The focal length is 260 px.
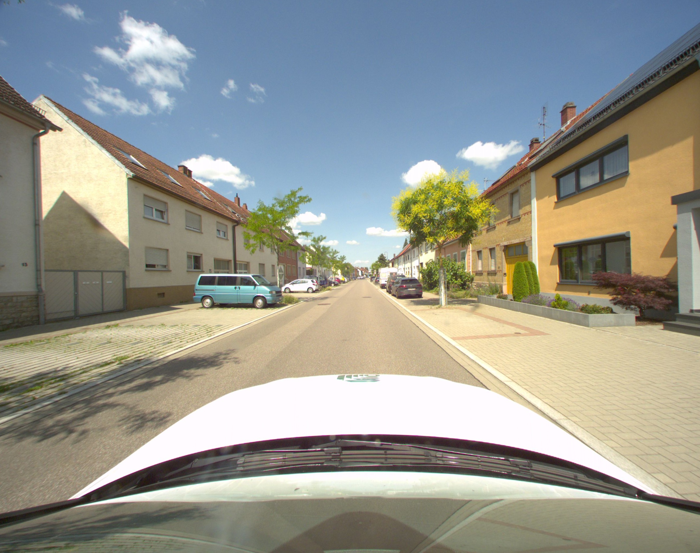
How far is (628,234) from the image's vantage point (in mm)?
8361

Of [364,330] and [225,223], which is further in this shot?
[225,223]

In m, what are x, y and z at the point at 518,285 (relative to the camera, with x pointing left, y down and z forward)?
(-7.21, 0.43, 11.54)

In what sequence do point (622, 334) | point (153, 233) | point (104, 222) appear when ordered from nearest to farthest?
point (622, 334), point (104, 222), point (153, 233)

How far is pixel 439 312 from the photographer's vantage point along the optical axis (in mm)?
10989

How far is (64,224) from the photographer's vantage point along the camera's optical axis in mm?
13710

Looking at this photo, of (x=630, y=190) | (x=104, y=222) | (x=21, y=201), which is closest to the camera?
(x=630, y=190)

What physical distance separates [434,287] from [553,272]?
1296 cm

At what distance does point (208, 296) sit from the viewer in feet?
46.4

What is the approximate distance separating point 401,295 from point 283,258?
27.6 m

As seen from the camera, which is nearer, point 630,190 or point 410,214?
point 630,190

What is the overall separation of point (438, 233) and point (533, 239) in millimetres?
5547

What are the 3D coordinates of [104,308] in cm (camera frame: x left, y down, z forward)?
(1174, 154, 1229)

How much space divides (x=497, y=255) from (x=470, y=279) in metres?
4.43

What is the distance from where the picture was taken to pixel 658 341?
522 centimetres

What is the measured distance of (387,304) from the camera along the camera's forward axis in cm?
1533

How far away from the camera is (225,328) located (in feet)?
27.8

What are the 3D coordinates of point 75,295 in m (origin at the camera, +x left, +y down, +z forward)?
(11.72, 0.86, 10.99)

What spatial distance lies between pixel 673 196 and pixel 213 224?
2471cm

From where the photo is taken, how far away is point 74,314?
10954 millimetres

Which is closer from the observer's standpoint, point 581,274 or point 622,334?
point 622,334

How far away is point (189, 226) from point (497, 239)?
2094 centimetres

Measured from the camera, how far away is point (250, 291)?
45.9ft
